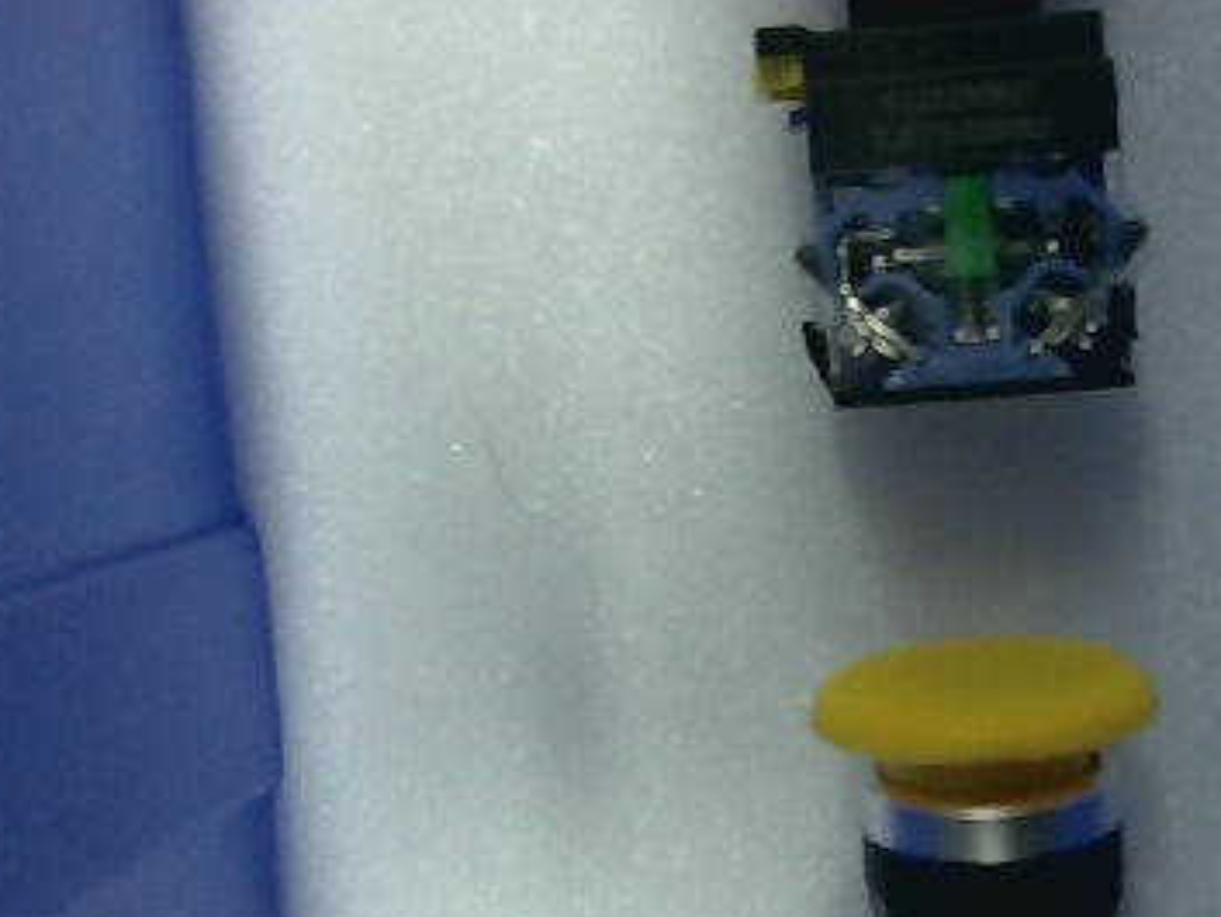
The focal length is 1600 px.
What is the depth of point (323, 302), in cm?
19.8
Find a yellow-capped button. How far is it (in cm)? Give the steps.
Position in the image: (1015, 700)
Endpoints: (813, 716), (1155, 689)
Span in the image = sqrt((1155 - 813)**2 + (716 - 689)**2) = 343 px
Actual span ~ 3.9 cm
Depth = focal length * actual span / span in the image = 1600 * 3.9 / 343 = 18.2 cm
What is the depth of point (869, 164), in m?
0.165
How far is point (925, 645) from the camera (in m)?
0.201
